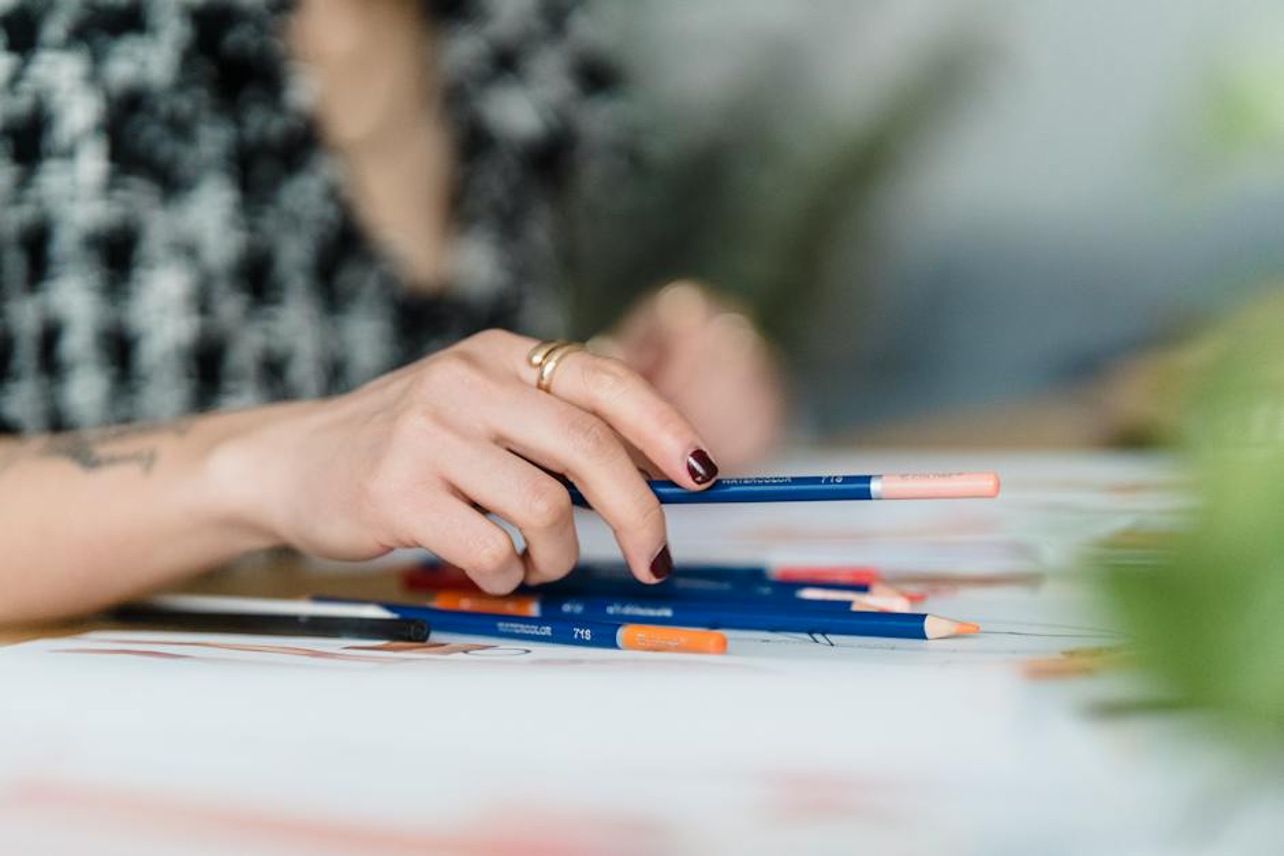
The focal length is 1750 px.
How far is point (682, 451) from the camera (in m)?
0.505
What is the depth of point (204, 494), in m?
0.564
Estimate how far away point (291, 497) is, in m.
0.548
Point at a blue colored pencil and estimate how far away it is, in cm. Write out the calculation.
Location: (697, 613)
Edges: (381, 605), (975, 630)
Size in the image = sqrt((975 - 381)^2 + (630 - 605)^2) = 595 px
True size: about 17.2 cm
Distance = focal length * true size / size in the image = 1750 * 17.2 / 595 = 50.6 cm
